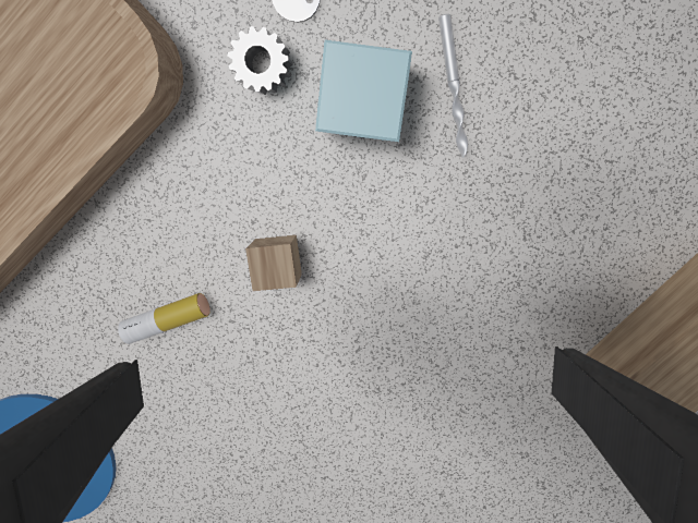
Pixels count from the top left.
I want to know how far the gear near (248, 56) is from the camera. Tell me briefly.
Somewhere near 22.2 cm.
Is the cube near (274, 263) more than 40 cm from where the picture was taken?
no
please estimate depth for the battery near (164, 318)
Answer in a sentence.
It's roughly 25.6 cm from the lens.
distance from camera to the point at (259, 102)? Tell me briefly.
Roughly 23.8 cm.
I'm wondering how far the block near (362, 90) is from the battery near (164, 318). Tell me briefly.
approx 16.2 cm
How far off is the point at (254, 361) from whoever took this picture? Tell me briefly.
Estimated at 27.8 cm.
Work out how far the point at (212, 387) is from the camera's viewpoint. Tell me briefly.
Looks like 28.3 cm.
